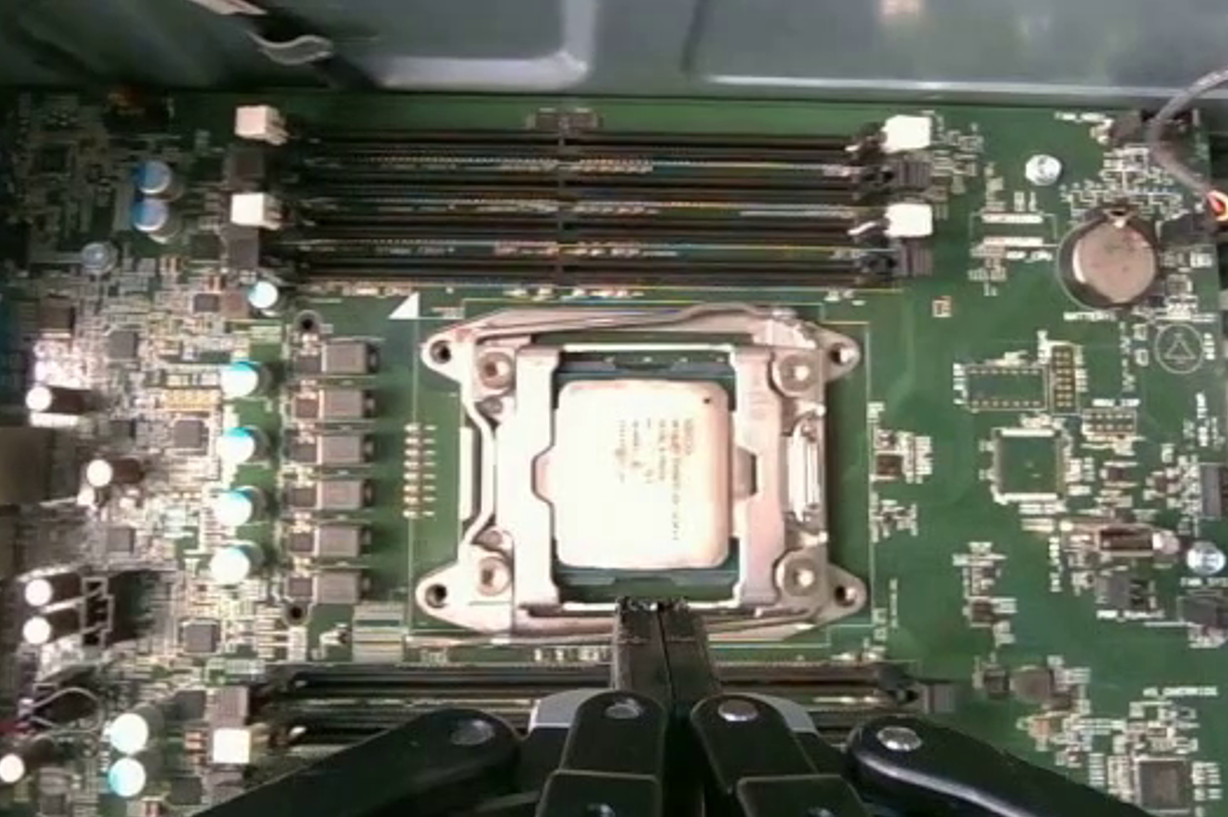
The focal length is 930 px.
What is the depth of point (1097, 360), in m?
0.227
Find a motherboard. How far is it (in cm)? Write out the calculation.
Location: (405, 383)
Edge pixels: (50, 482), (1226, 450)
Span in pixels = sqrt((1226 - 50)^2 + (482 - 450)^2) = 1176 px
True span ≈ 28.2 cm
Distance = focal length * true span / span in pixels = 930 * 28.2 / 1176 = 22.3 cm
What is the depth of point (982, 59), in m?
0.211
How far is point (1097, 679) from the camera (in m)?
0.218
